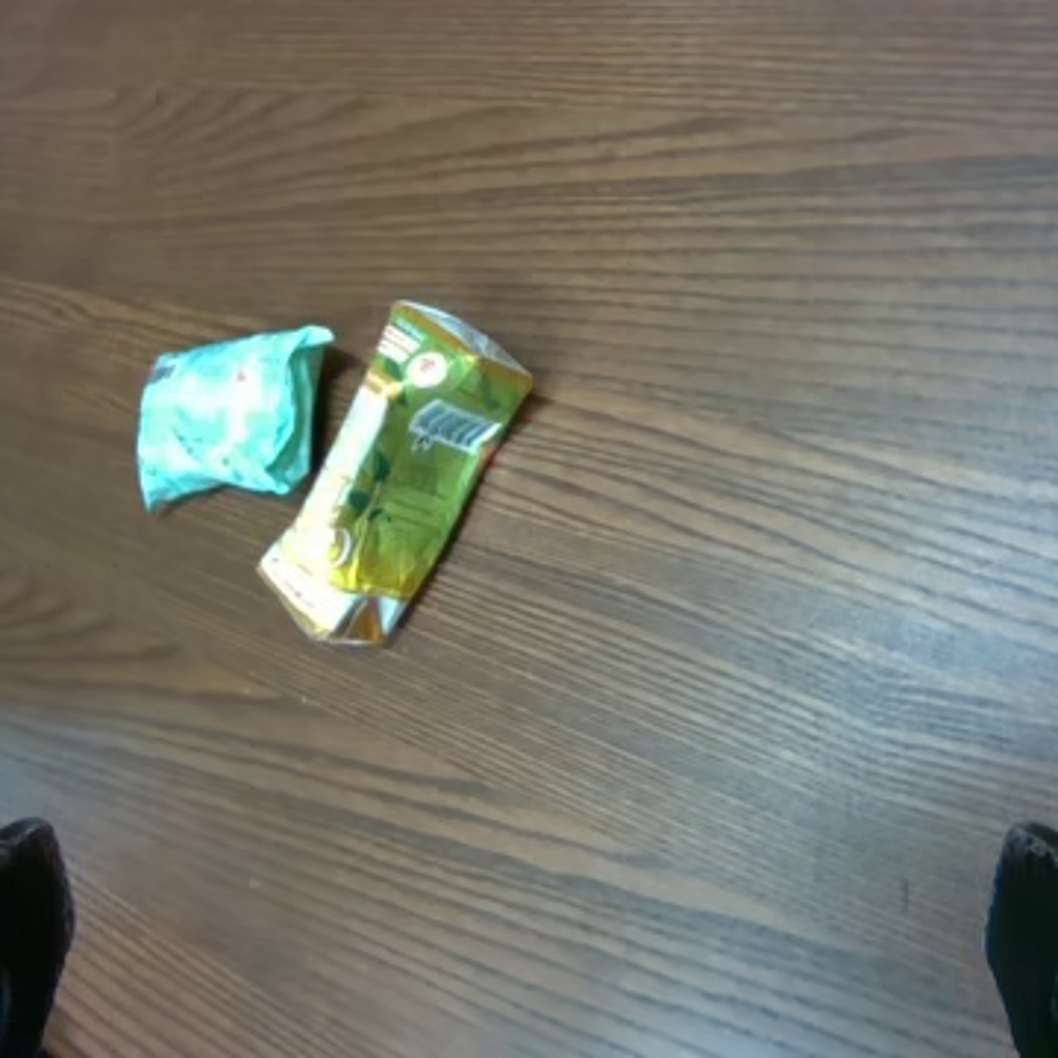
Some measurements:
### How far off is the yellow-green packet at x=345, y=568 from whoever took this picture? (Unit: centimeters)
36.8 centimeters

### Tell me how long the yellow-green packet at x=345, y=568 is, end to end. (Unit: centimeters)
13.4 centimeters

